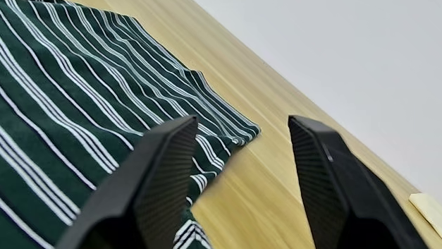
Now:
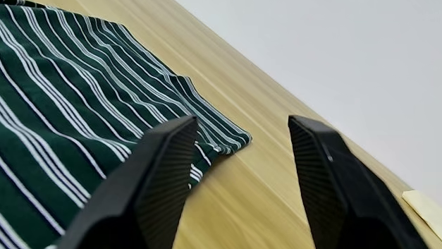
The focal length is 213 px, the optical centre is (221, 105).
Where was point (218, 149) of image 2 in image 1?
[236, 141]
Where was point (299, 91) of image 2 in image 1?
[311, 90]
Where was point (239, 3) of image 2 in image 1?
[254, 1]
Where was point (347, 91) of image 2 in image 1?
[358, 92]
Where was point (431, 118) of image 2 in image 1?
out of view
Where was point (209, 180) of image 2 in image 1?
[225, 169]
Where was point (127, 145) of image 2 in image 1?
hidden
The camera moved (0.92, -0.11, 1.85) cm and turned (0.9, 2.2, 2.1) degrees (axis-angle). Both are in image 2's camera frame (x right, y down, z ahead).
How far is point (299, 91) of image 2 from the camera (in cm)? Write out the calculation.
Same point in image 1: (311, 90)
Lens distortion: small
Corrected for the turn = (311, 90) rotated by (-0.9, -2.2, -2.1) degrees = (301, 90)
Shift in x = 301 - 299 = 2 px, too small to triangulate
Estimated depth ≈ 60.6 cm
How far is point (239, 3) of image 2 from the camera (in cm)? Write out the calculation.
Same point in image 1: (254, 1)
Lens distortion: small
Corrected for the turn = (254, 1) rotated by (-0.9, -2.2, -2.1) degrees = (242, 5)
Shift in x = 242 - 239 = 3 px, too small to triangulate
Estimated depth ≈ 63.2 cm
